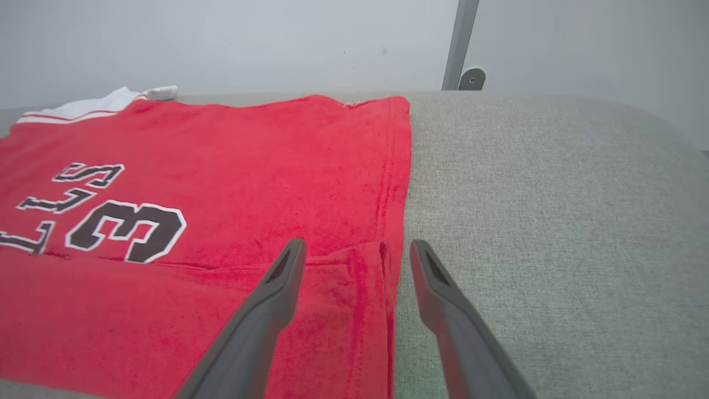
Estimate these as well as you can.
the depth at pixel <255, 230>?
18.2 cm
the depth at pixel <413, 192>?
20.3 cm
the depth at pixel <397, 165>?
20.6 cm
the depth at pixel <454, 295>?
8.2 cm
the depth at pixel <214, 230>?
18.4 cm
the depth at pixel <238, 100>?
30.7 cm
